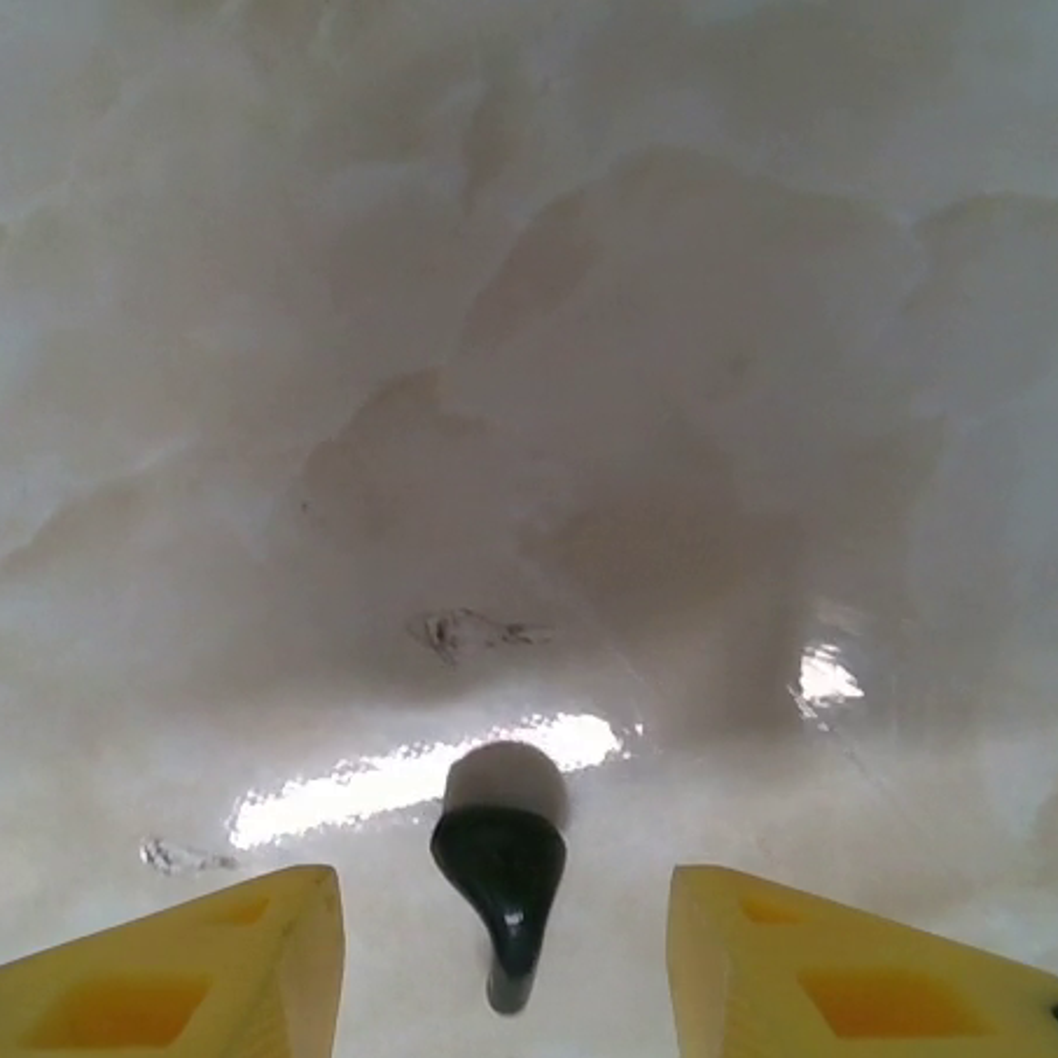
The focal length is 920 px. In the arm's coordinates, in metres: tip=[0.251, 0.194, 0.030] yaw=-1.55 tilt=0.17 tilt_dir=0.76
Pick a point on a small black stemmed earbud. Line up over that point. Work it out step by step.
Small black stemmed earbud: at (500, 869)
Going straight down, the gripper lands at: (518, 832)
Error right in the picture ≈ -0.002 m
Error up in the picture ≈ -0.004 m
Picture right, in the arm's axes = (cos(yaw), sin(yaw)) = (cos(-1.55), sin(-1.55)) = (0.021, -1.000)
Picture up, in the arm's axes = (-sin(yaw), cos(yaw)) = (1.000, 0.021)
Move = error right × picture right + error up × picture up = -0.002 × (0.021, -1.000) + (-0.004) × (1.000, 0.021) = (-0.004, 0.002) m
Target = tip + move = (0.251, 0.194) + (-0.004, 0.002) = (0.247, 0.196) m
Length of the move = √((-0.004)² + 0.002²) = 0.004 m
Lined up to begin with (within 0.02 m)? 0.004 < 0.02, so yes
